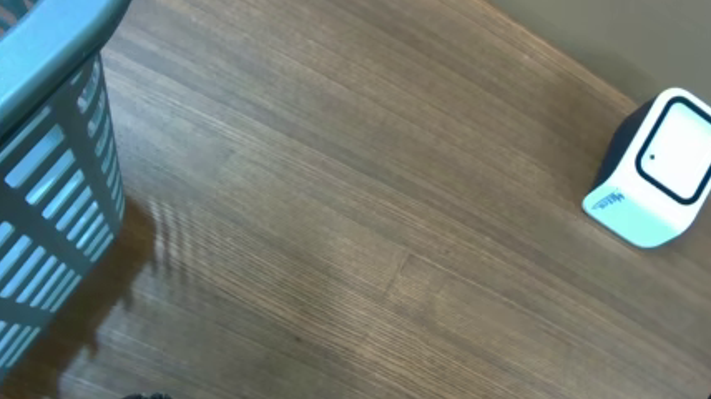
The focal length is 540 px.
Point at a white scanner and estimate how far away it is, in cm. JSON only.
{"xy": [673, 140], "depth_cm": 48.2}
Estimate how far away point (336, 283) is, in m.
0.429
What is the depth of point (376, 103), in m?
0.484
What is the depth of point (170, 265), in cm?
39.3
